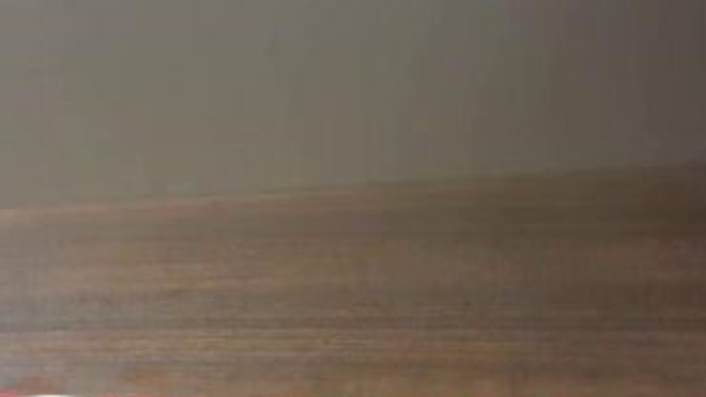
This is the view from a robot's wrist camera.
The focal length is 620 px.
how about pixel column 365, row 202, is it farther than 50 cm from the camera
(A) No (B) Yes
(B) Yes
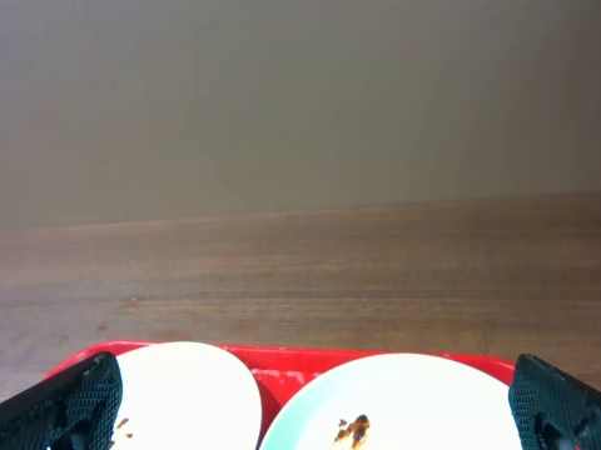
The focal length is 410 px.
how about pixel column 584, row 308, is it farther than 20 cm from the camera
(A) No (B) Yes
(B) Yes
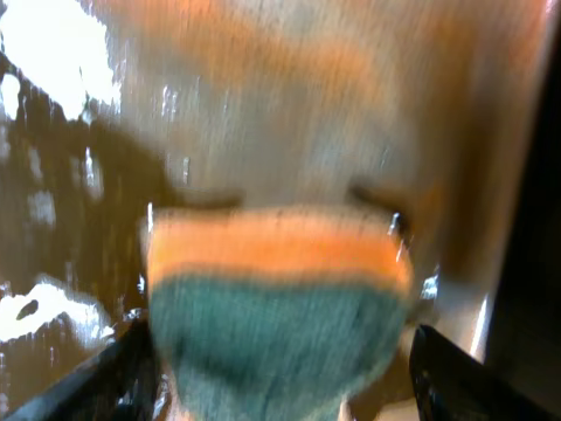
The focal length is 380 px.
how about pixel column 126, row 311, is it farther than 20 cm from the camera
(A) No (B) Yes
(A) No
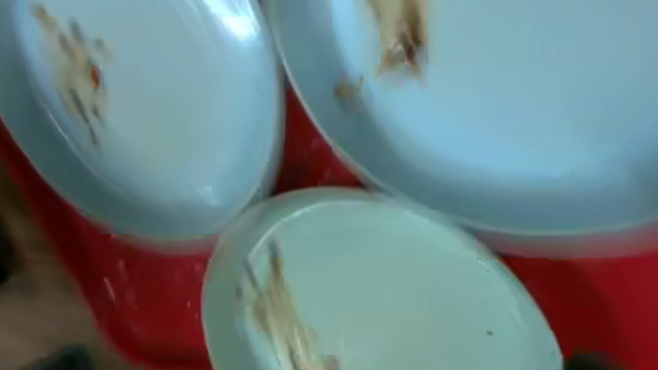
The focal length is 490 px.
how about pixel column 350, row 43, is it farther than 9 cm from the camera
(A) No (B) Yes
(B) Yes
